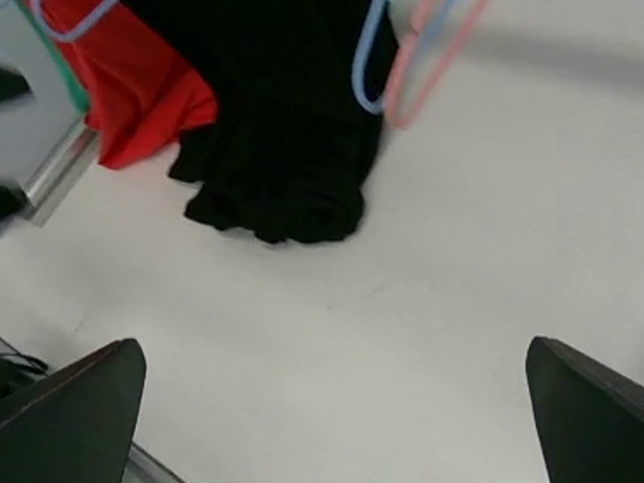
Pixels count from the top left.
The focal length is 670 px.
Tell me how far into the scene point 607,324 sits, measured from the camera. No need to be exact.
about 521 millimetres
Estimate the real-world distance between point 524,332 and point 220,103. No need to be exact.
about 310 millimetres
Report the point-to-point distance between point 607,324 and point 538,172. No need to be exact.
about 159 millimetres
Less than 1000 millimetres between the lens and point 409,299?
yes
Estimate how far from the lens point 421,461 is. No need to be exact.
about 522 millimetres
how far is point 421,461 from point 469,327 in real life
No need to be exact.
about 119 millimetres
